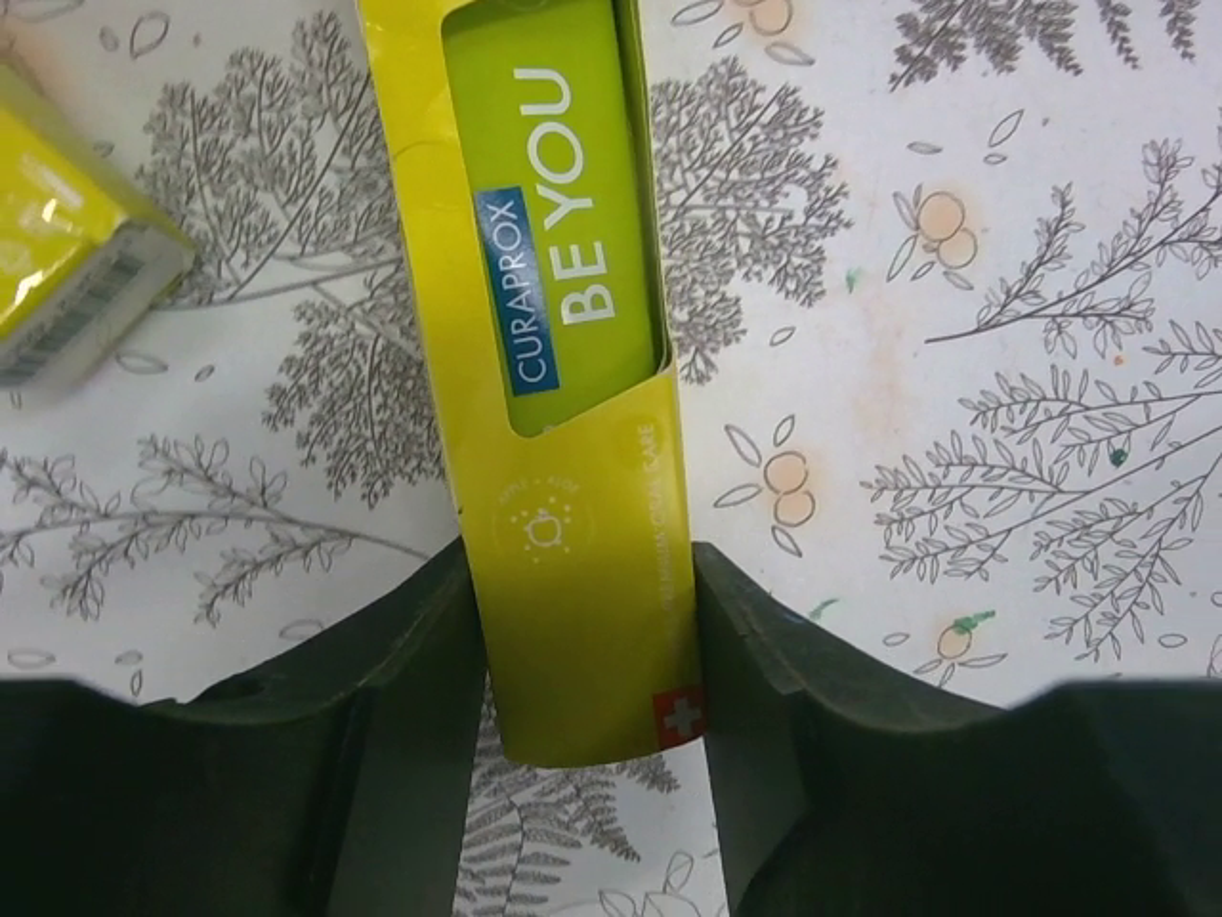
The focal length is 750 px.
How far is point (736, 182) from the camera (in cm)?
14.6
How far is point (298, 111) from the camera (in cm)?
13.4
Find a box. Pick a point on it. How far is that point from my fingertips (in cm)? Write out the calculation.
Where the fingertips would meet: pixel (589, 556), depth ≈ 14.9 cm
Box: pixel (516, 113), depth ≈ 11.2 cm
Forward = object depth − fingertip depth = 11.2 − 14.9 = -3.7 cm
Right of the fingertips ≈ -1.1 cm
Down from the fingertips ≈ -7.1 cm
Distance = √(forward² + right² + down²) = √((-3.7)² + (-1.1)² + (-7.1)²) = 8.1 cm
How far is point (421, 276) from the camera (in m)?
0.110
